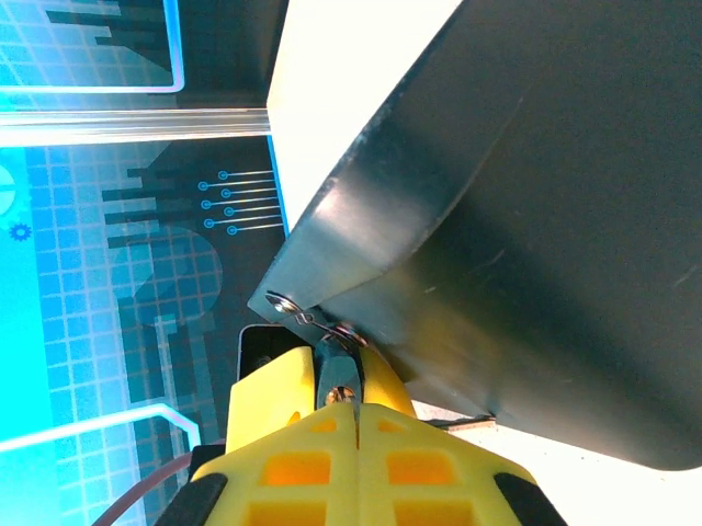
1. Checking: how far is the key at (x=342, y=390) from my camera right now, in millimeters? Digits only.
109
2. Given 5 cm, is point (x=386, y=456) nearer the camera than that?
no
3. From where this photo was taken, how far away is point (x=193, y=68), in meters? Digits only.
0.682
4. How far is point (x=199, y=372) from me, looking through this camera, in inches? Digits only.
28.8
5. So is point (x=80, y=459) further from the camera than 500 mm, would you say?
yes
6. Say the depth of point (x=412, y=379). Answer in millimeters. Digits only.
136
